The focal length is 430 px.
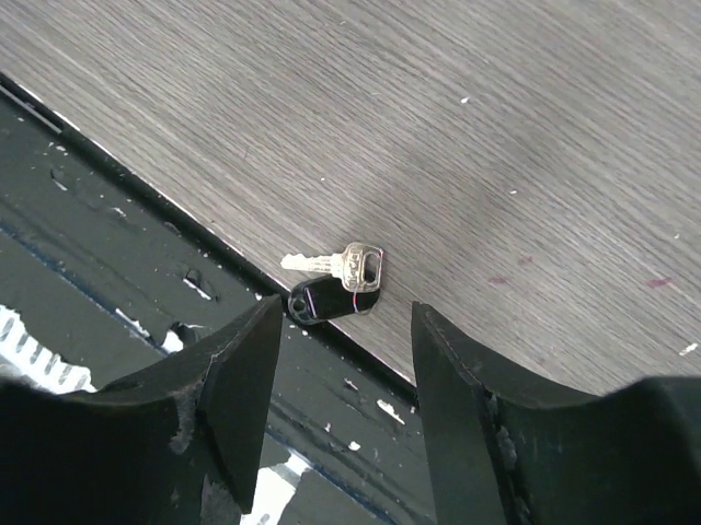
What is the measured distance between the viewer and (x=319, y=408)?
22.8 centimetres

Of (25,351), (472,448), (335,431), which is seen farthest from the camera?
(25,351)

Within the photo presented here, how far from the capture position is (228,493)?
88 millimetres

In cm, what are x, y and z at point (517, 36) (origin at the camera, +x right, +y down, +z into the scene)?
(7.6, -10.3, 19.5)

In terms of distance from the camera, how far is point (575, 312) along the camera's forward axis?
0.204 metres

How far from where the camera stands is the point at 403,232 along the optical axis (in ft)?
0.695

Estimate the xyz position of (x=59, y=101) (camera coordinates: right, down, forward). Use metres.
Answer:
(-0.159, -0.088, 0.231)

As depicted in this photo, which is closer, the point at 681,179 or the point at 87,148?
the point at 681,179

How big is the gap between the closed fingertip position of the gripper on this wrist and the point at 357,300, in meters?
0.066

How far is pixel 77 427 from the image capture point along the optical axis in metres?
0.044

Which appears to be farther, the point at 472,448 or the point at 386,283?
the point at 386,283

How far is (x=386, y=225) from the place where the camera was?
0.698 ft

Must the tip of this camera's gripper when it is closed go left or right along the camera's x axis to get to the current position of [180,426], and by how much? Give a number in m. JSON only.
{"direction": "left", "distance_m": 0.023}

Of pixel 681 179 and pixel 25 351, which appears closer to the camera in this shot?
pixel 681 179

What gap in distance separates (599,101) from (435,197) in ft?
0.278

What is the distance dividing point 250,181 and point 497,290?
0.445ft

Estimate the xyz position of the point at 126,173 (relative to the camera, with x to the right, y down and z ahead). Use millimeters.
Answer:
(-123, -48, 233)

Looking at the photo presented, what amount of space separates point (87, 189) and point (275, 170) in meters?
0.108

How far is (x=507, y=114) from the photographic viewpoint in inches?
7.83

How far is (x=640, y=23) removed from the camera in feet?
0.613

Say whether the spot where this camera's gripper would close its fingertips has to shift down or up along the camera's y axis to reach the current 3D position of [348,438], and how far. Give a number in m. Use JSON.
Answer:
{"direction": "down", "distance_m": 0.076}

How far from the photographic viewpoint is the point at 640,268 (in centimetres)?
19.8

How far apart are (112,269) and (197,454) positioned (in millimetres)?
200

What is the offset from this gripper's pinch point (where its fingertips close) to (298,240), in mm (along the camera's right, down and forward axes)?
(-25, -29, 71)

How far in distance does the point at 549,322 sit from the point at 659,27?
139 millimetres

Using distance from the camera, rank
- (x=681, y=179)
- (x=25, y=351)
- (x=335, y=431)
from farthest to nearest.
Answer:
(x=25, y=351)
(x=335, y=431)
(x=681, y=179)

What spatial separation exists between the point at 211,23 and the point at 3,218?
16.1 cm
